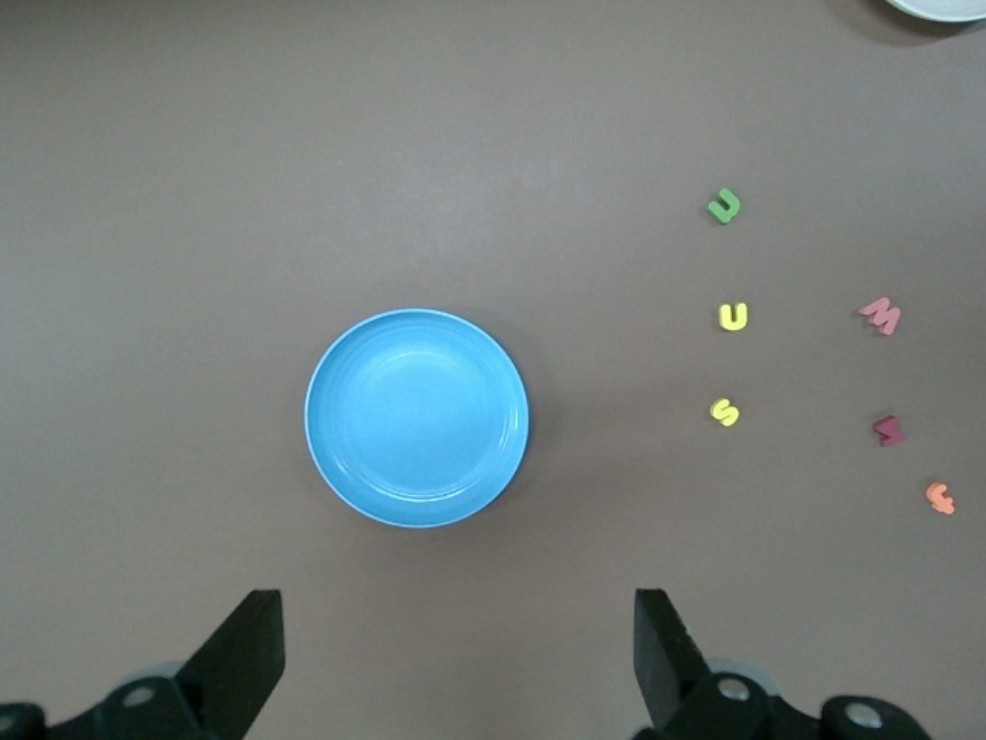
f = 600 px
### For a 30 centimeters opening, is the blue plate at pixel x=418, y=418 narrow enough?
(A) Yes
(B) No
A

